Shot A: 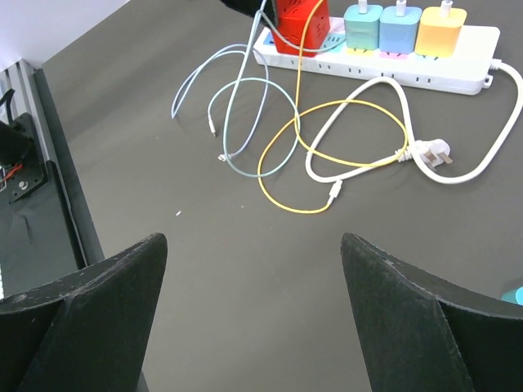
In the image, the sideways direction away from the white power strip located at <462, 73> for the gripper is left.
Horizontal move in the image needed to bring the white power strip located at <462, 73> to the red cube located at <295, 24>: left.
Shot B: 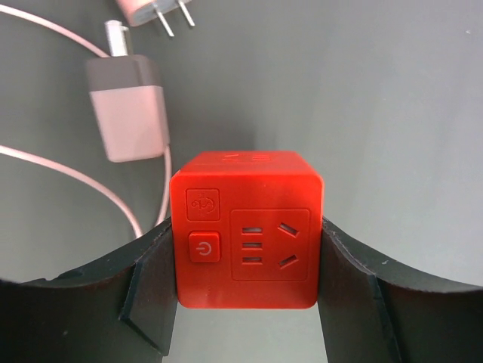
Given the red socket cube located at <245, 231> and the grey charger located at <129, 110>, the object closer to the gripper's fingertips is the red socket cube.
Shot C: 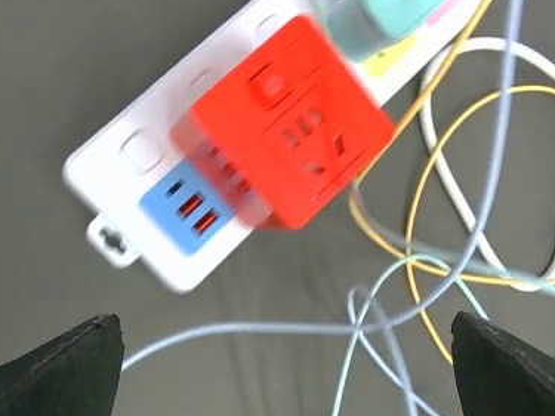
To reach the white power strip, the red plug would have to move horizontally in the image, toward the left.
